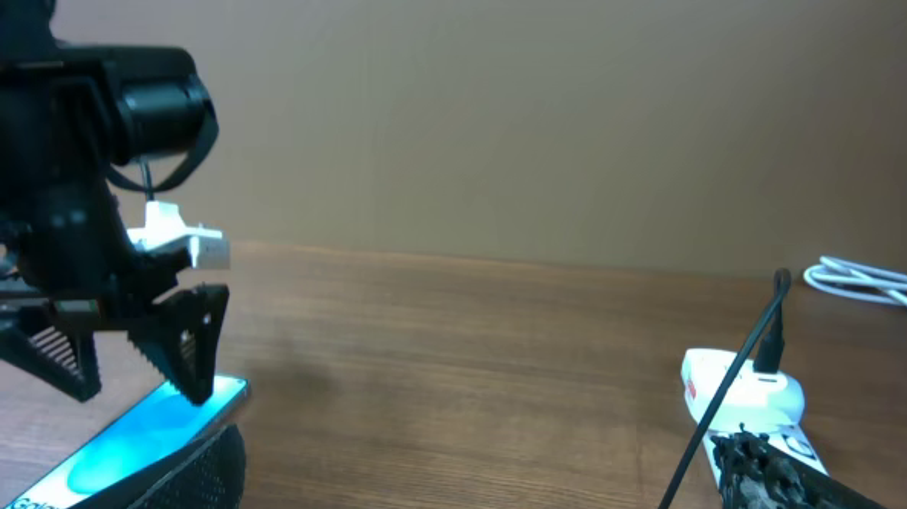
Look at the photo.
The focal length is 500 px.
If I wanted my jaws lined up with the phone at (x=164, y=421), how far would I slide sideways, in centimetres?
The lateral move that lines the hand up with the phone at (x=164, y=421) is 23.0 centimetres left.
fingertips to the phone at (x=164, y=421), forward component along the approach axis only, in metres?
Along the gripper's pointing direction, the phone at (x=164, y=421) lies ahead of the fingertips by 0.203 metres.
